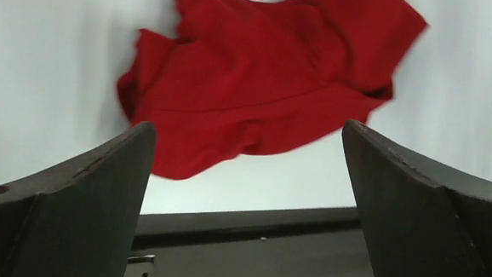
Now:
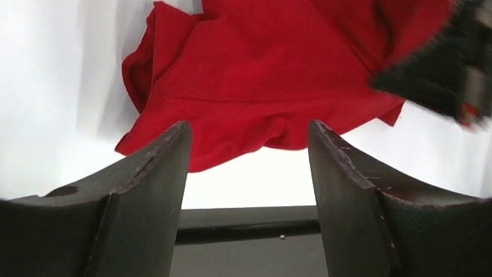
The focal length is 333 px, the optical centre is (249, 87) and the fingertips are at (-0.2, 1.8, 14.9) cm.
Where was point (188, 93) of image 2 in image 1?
[173, 107]
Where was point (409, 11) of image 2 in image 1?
[363, 31]
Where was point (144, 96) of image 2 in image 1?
[134, 110]
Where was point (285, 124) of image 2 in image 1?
[260, 132]
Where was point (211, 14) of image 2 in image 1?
[189, 38]
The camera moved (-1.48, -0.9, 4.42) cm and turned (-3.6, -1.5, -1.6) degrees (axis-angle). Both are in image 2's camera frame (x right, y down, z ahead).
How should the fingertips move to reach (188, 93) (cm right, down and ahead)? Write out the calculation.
Same point in image 1: (173, 107)
Lens distortion: small
With the camera's turn undone = (173, 107) rotated by (3.6, 1.5, 1.6) degrees = (182, 84)
Shift in y = 84 − 93 = -9 px, too small to triangulate
Estimated depth ≈ 27.1 cm
Right of the camera = (x − centre x) × depth ÷ focal length = (188 − 249) × 27.1 ÷ 333 = -5.0 cm
Down from the camera = (y − centre y) × depth ÷ focal length = (93 − 87) × 27.1 ÷ 333 = 0.5 cm
From the fingertips = (right, down, depth) − fingertips = (-5.0, 0.5, 27.1) − (-0.2, 1.8, 14.9) = (-4.8, -1.3, 12.2) cm
If I closed now, would that point be between the fingertips? no
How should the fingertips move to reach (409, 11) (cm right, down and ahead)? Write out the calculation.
Same point in image 1: (363, 31)
Lens distortion: small
With the camera's turn undone = (363, 31) rotated by (3.6, 1.5, 1.6) degrees = (376, 12)
Shift in x = 376 − 409 = -33 px
Pixels from centre = 376 − 249 = 127 px
Depth = (focal length × move right − pixels from centre × move ahead) ÷ shift = (333 × (-1.48) − 127 × 4.42) ÷ (-33) = (-492.84 − 561.34) ÷ (-33) = -1054.18 ÷ (-33) = 31.9 cm
Right of the camera ≈ 15.5 cm
Down from the camera ≈ -7.4 cm
From the fingertips = (right, down, depth) − fingertips = (15.5, -7.4, 31.9) − (-0.2, 1.8, 14.9) = (15.7, -9.2, 17.0) cm
If I closed now, would that point be between the fingertips? no
